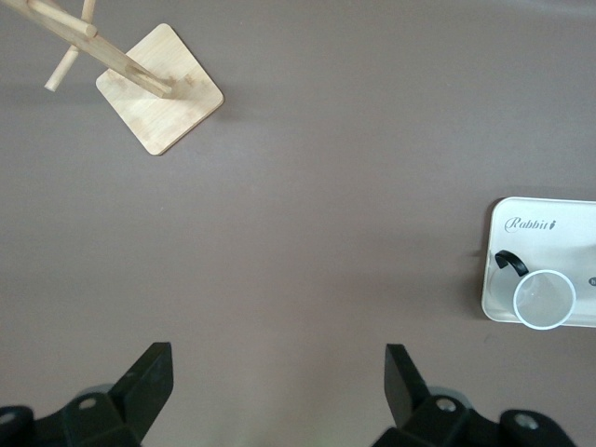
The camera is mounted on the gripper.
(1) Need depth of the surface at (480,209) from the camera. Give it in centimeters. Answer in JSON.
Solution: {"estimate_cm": 62.4}
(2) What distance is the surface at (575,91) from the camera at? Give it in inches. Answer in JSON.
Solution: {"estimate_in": 23.6}
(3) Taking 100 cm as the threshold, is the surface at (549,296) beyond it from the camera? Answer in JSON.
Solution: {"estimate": false}
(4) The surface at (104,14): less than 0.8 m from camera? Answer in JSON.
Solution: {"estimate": true}
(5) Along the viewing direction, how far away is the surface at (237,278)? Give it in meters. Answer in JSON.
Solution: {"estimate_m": 0.646}
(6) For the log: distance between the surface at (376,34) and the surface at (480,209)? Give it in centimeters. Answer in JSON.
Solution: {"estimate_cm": 34.6}
